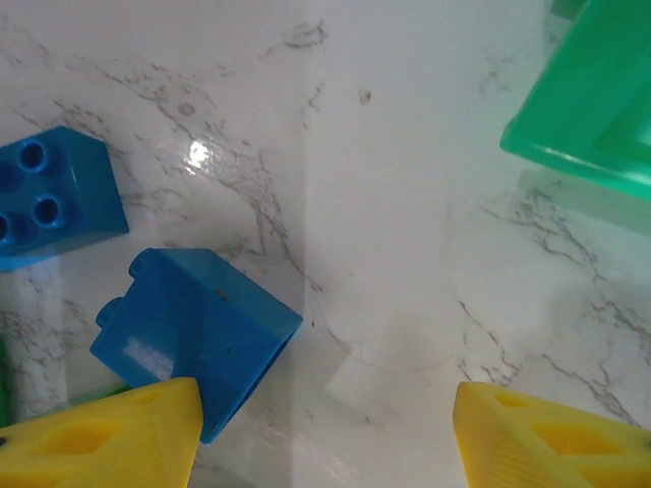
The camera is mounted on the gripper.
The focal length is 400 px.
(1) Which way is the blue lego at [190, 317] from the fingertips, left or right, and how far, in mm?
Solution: 33 mm to the left
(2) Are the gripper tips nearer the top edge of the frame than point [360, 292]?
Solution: no
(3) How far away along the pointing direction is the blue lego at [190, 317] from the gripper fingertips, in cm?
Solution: ~1.0 cm
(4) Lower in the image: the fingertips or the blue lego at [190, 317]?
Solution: the fingertips
